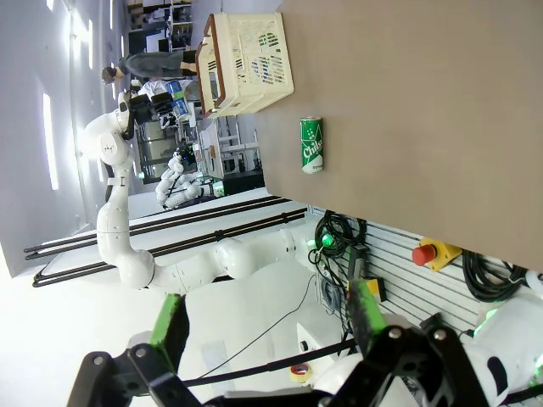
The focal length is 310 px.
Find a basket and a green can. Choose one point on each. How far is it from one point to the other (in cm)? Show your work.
Basket: at (242, 55), depth: about 73.2 cm
Green can: at (310, 125), depth: about 69.4 cm
Difference across the image: about 26.7 cm
Depth difference = 73.2 - 69.4 = 3.8 cm
Distance = sqrt(difference across the image^2 + depth difference^2) = sqrt(26.7^2 + 3.8^2) = 27.0 cm
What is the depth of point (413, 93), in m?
0.42
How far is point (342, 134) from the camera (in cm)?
64.1
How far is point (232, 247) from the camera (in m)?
0.96
